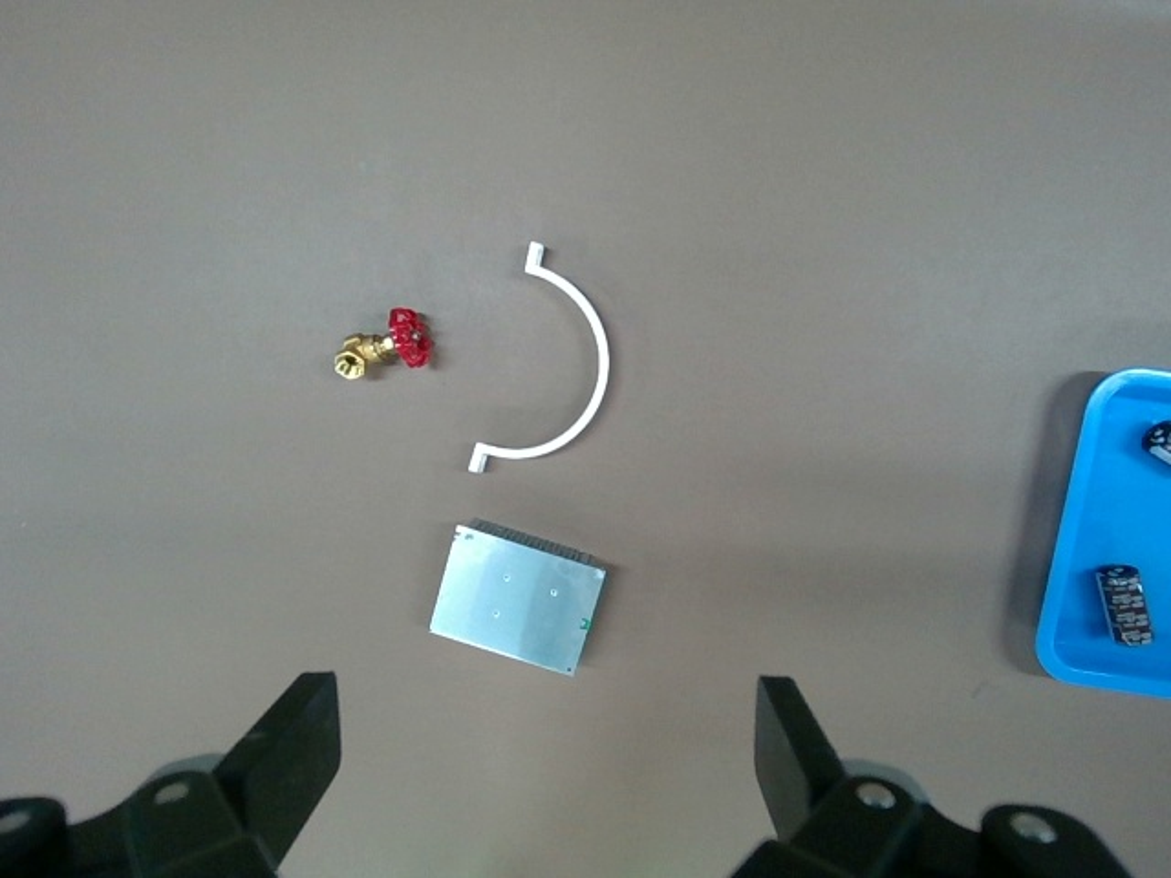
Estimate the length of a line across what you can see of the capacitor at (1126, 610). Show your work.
Physical span ≈ 6.9 cm
Edges: (1114, 563), (1136, 646)
Span in the image = √((1136 - 1114)² + (646 - 563)²) = 86 px
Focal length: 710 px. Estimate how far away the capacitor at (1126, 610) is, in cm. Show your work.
Depth = focal length · physical span / span in the image = 710 · 6.9 / 86 = 57.0 cm
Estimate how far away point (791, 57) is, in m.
0.570
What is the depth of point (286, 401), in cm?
62.8
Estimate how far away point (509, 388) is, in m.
0.615
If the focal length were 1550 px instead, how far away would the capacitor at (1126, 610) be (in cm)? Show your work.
Depth = focal length · physical span / span in the image = 1550 · 6.9 / 86 = 124.4 cm
